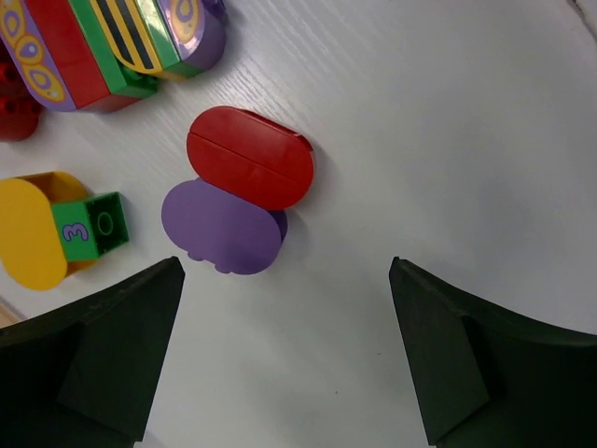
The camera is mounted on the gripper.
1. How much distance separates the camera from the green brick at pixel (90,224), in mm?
By my estimate, the green brick at pixel (90,224) is 189 millimeters from the camera.
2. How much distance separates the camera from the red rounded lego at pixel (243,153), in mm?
By my estimate, the red rounded lego at pixel (243,153) is 173 millimeters from the camera.
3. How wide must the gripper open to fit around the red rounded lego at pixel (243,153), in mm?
The real-world width of the red rounded lego at pixel (243,153) is close to 39 millimeters.
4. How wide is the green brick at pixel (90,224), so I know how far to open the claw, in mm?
The width of the green brick at pixel (90,224) is 35 millimeters.
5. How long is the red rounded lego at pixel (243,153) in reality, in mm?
Along its longest axis, the red rounded lego at pixel (243,153) measures 62 millimeters.
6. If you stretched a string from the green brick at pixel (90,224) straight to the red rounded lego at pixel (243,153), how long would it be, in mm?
The distance of the green brick at pixel (90,224) from the red rounded lego at pixel (243,153) is about 91 millimeters.
